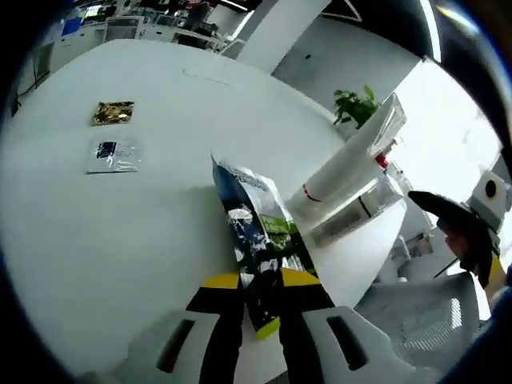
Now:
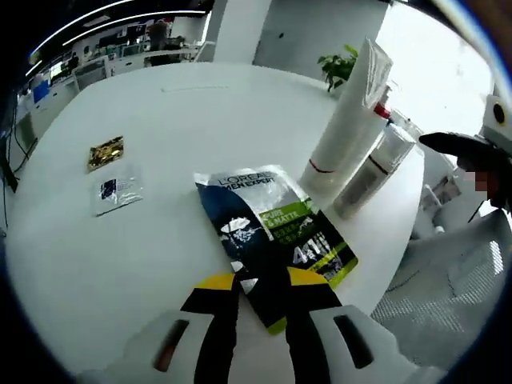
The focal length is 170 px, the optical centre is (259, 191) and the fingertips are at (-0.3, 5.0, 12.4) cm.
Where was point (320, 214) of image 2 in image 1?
[299, 237]
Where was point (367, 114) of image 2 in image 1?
[368, 159]
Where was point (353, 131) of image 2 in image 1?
[350, 171]
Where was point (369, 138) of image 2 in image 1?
[362, 181]
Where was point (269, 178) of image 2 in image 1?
[265, 188]
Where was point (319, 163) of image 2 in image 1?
[311, 190]
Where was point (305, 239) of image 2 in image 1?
[288, 254]
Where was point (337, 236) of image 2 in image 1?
[309, 261]
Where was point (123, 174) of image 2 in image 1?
[125, 140]
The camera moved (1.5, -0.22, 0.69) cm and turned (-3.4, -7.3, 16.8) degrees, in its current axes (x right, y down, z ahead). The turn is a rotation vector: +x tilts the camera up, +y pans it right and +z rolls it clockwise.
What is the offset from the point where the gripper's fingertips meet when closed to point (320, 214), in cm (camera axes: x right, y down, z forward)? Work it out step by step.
Match in image 1: (299, 237)
Lens distortion: small
Corrected for the turn = (299, 237) rotated by (3.4, 7.3, -16.8) degrees = (332, 211)
Shift in x = 332 - 320 = 12 px
Pixels from centre = 332 - 259 = 73 px
Depth = (focal length * move right - pixels from centre * move ahead) / shift = (170 * 1.5 - 73 * 0.69) / 12 = (255 - 50.37) / 12 = 204.63 / 12 = 17.1 cm
Right of the camera: about 6.5 cm
Down from the camera: about 2.4 cm
Offset = (right, down, depth) - fingertips = (6.5, 2.4, 17.1) - (-0.3, 5.0, 12.4) = (6.8, -2.6, 4.7) cm
If I closed now, would that point be between the fingertips? no
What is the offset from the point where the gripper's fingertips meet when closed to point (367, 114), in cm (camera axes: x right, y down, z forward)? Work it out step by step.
Match in image 1: (368, 159)
Lens distortion: too large to triangulate
Depth by eye: about 13.3 cm
Right of the camera: about 11.0 cm
Down from the camera: about -7.9 cm
Offset = (right, down, depth) - fingertips = (11.0, -7.9, 13.3) - (-0.3, 5.0, 12.4) = (11.3, -12.9, 0.9) cm
If I closed now, would that point be between the fingertips? no
